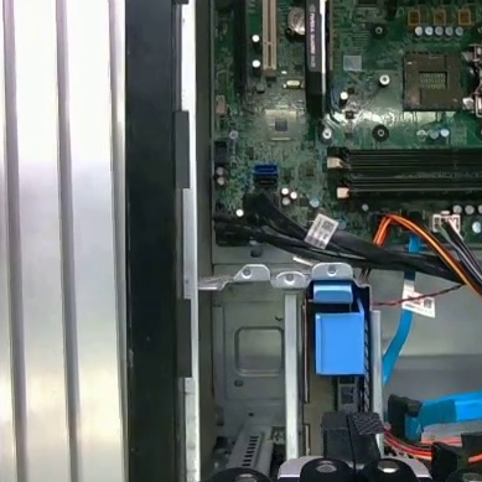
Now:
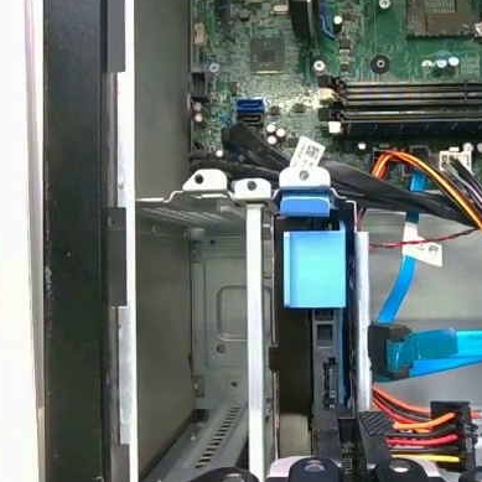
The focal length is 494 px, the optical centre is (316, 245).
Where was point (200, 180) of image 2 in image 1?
[247, 272]
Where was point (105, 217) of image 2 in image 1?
[176, 308]
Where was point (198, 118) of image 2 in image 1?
[221, 181]
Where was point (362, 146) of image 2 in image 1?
[365, 208]
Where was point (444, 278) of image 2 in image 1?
[435, 321]
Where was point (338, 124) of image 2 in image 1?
[346, 190]
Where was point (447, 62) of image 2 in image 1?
[439, 133]
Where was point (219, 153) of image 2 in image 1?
[239, 212]
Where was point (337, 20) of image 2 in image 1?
[343, 95]
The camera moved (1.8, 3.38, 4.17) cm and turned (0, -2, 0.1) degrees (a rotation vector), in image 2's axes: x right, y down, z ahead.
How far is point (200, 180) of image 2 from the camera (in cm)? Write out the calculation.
Match in image 1: (247, 272)
Lens distortion: small
With the camera's turn undone = (247, 272) rotated by (0, 2, -0.1) degrees = (265, 272)
Parallax in y = 272 − 180 = 92 px
Pixels from centre = 272 − 245 = 27 px
Depth = (focal length × move down − pixels from centre × move ahead) / parallax = (494 × 3.38 − 27 × 4.17) / 92 = (1669.72 − 112.59) / 92 = 1557.13 / 92 = 16.9 cm
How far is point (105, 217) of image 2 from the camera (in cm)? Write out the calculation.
Match in image 1: (176, 308)
Lens distortion: small
With the camera's turn undone = (176, 308) rotated by (0, 2, -0.1) degrees = (195, 308)
Parallax in y = 308 − 217 = 91 px
Pixels from centre = 308 − 245 = 63 px
Depth = (focal length × move down − pixels from centre × move ahead) / parallax = (494 × 3.38 − 63 × 4.17) / 91 = (1669.72 − 262.71) / 91 = 1407.01 / 91 = 15.5 cm
